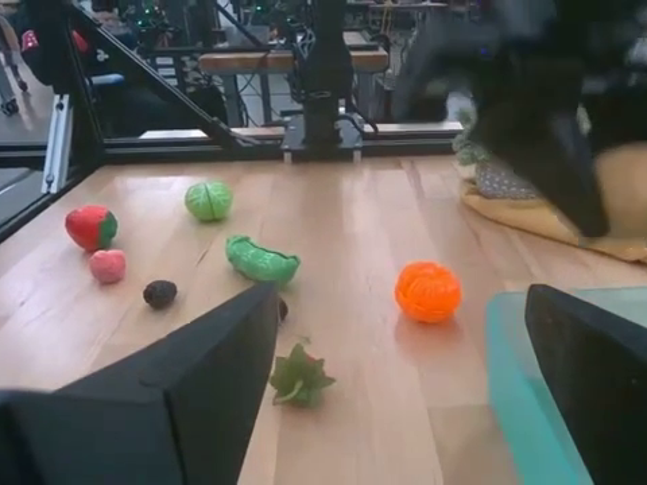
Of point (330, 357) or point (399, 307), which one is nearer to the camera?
point (330, 357)

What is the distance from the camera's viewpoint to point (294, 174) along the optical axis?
649 millimetres

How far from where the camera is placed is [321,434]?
0.27 m

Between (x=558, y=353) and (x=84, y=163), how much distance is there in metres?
0.74

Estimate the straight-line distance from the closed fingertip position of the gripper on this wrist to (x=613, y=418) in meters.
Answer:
0.05

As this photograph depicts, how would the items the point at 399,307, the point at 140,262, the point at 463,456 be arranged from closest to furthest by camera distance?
the point at 463,456
the point at 399,307
the point at 140,262

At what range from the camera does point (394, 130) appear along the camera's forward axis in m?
0.74

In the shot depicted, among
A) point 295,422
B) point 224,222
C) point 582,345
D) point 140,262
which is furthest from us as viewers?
point 224,222

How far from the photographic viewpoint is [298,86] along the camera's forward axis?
65.0 centimetres

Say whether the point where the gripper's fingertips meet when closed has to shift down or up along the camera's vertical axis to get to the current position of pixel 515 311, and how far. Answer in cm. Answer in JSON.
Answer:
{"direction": "down", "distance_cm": 2.7}

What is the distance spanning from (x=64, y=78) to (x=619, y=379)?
0.75m

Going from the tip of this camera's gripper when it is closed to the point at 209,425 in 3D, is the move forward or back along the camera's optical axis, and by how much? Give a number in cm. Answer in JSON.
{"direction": "back", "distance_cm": 3.4}

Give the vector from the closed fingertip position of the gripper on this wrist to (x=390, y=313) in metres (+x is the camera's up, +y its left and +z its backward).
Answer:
(-0.042, -0.036, -0.256)

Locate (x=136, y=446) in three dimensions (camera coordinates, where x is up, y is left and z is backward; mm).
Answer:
(-24, 22, -54)

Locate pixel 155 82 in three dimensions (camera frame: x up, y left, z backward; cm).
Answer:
(23.0, 23.9, -64.6)

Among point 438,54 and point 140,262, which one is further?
point 140,262

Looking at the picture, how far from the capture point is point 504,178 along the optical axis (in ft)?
1.54

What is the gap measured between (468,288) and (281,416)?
20.1cm

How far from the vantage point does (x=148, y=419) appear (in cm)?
5.6

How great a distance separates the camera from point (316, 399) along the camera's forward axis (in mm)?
289

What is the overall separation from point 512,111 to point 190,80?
2.00 m

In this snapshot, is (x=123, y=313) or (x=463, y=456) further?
(x=123, y=313)

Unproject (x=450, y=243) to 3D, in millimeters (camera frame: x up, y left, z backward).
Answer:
(-1, -136, -455)

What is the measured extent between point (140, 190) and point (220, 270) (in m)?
0.26

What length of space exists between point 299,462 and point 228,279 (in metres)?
0.21

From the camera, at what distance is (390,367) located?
0.31 m

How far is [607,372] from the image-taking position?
7.4cm
